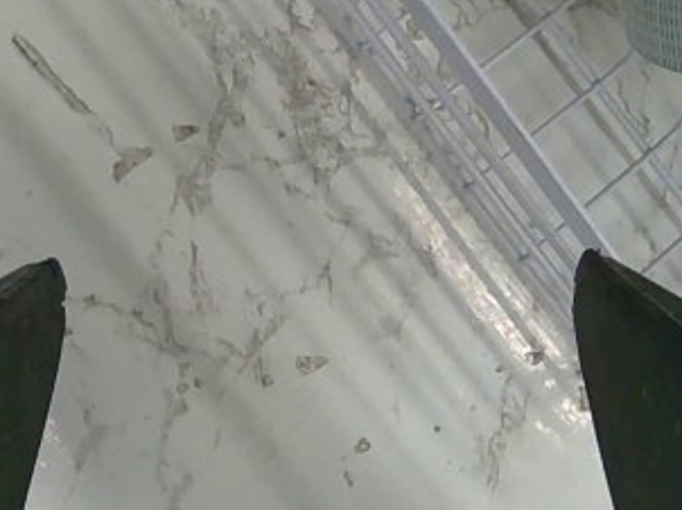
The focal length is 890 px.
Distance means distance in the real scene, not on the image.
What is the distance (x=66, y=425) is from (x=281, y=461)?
0.07m

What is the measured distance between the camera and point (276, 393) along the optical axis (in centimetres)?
30.5

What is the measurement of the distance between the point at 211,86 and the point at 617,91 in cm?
15.5

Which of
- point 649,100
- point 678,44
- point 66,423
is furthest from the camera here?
point 649,100

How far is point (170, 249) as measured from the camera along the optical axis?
0.30m

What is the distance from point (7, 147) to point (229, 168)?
73 mm

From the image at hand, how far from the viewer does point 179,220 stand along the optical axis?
0.30 meters

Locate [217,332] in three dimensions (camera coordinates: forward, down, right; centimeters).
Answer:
(30.1, 2.6, -4.1)

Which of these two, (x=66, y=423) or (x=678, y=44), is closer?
(x=678, y=44)

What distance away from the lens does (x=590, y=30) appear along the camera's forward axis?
13.17 inches

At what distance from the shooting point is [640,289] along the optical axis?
4.91 inches

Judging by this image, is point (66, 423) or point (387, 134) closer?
point (66, 423)

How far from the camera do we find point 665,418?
11.2 cm

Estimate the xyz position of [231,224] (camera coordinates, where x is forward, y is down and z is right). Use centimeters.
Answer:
(30.3, -1.1, -3.7)

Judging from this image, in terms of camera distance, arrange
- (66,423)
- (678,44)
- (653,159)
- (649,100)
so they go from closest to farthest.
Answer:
1. (678,44)
2. (66,423)
3. (653,159)
4. (649,100)

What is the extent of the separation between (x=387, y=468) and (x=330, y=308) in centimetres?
5.8

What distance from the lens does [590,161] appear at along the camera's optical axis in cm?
33.3

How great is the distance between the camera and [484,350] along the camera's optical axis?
1.055 feet

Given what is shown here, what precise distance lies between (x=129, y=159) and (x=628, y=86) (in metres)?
0.19

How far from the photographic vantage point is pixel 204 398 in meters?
0.30

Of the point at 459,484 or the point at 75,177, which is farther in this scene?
the point at 459,484

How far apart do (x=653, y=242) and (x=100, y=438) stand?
0.695ft

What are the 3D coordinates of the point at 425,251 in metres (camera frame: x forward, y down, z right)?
(0.318, -0.002, 0.030)
